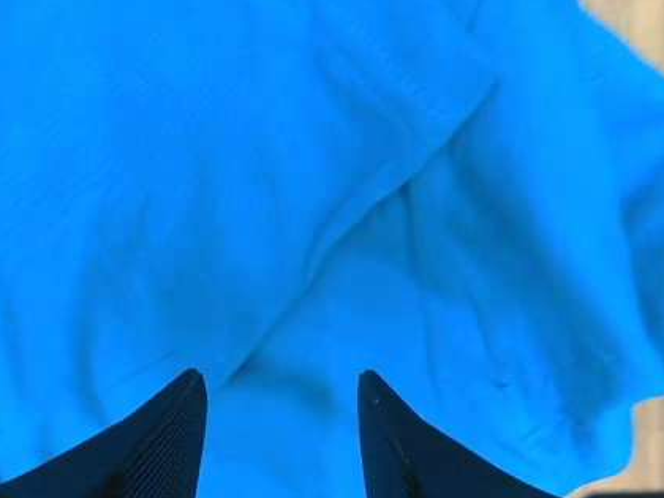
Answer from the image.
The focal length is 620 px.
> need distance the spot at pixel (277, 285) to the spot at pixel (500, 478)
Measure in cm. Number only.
9.6
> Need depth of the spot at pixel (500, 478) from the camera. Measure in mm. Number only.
83
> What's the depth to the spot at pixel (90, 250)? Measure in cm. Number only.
16.0
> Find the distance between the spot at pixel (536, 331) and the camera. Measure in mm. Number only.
177
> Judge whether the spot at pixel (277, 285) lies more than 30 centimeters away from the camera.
Nope.
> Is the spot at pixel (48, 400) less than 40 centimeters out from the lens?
Yep.
